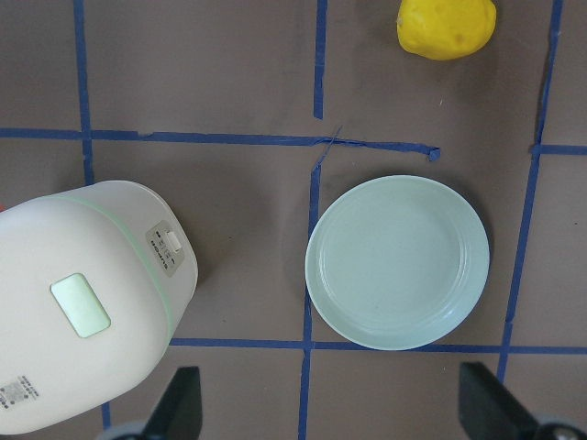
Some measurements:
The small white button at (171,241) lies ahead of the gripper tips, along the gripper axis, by 23.7 centimeters.
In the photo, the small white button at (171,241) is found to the left of the gripper.
